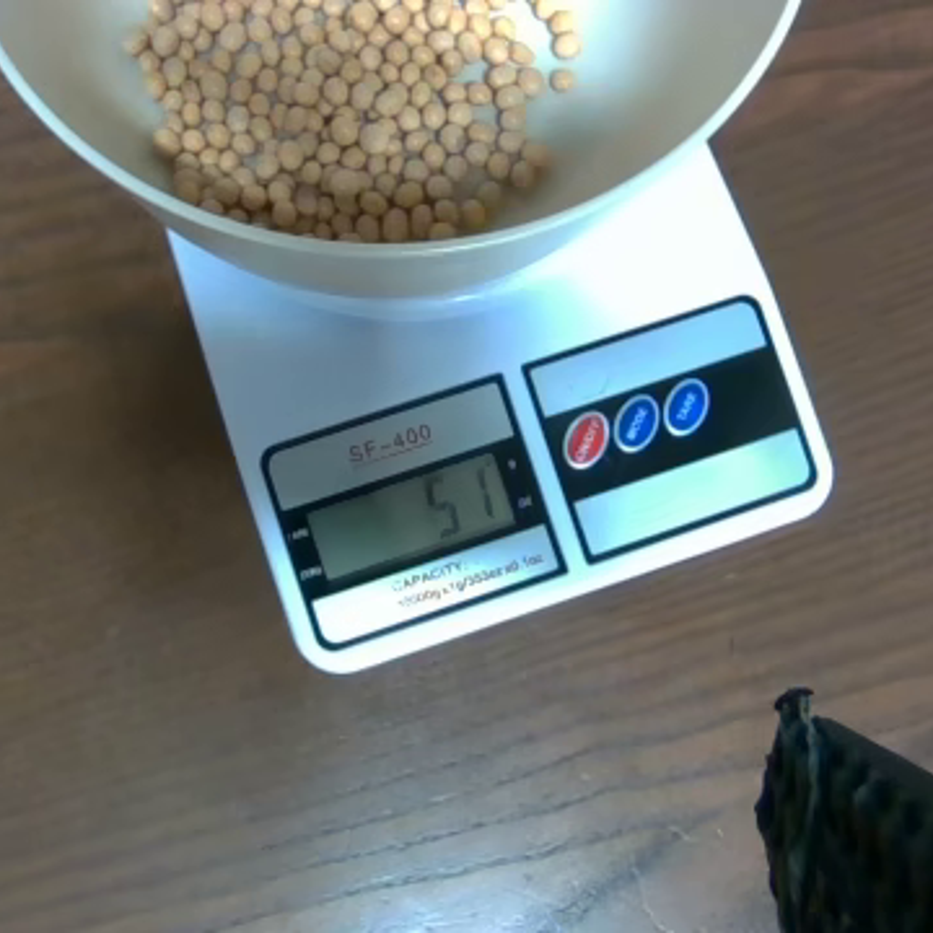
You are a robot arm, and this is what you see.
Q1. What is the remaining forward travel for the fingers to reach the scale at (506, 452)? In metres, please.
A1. The scale: 0.131 m.

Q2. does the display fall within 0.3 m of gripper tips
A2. Yes.

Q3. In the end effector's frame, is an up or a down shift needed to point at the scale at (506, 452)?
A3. In the tool frame, pointing straight at the scale at (506, 452) requires the gripper to move down.

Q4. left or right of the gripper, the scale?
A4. For the scale, it's right.

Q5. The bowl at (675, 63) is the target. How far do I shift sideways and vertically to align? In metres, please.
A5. Move the gripper 0.073 m right and 0.071 m up.

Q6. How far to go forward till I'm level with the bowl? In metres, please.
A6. 0.148 m or so.

